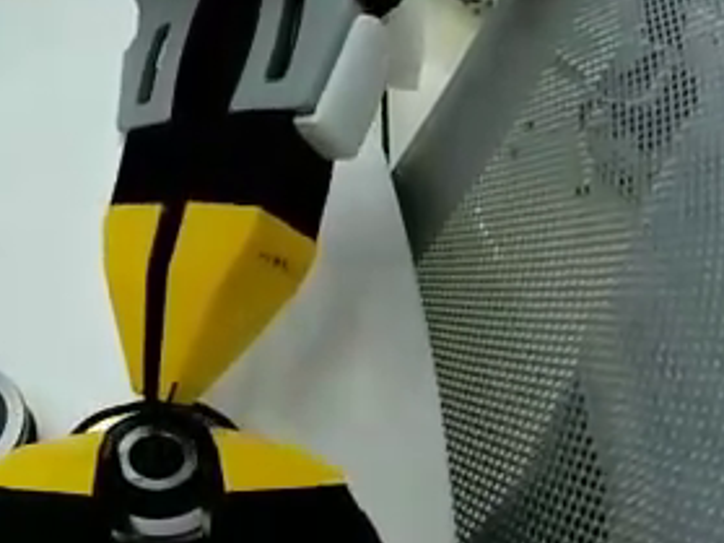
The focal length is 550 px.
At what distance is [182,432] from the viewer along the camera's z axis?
127 mm

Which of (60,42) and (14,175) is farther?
(60,42)

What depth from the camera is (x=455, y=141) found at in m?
0.277

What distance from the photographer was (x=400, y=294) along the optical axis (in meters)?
0.215

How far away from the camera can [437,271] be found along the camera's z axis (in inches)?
10.27

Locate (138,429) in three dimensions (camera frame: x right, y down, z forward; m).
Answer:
(-0.051, 0.040, 0.123)

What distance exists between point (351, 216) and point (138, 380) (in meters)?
0.150

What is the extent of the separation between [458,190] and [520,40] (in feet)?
0.264

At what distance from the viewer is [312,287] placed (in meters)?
0.210

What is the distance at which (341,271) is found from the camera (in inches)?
8.64

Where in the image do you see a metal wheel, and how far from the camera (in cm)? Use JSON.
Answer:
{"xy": [156, 487], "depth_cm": 11.4}

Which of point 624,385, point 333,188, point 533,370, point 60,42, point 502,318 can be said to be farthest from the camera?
point 60,42

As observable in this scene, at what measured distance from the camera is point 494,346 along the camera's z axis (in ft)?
0.715

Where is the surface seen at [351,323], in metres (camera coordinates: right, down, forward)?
(-0.003, 0.018, 0.198)

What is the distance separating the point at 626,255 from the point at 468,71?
14.0 cm

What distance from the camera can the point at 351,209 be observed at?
257 millimetres

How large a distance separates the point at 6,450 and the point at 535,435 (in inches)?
6.51
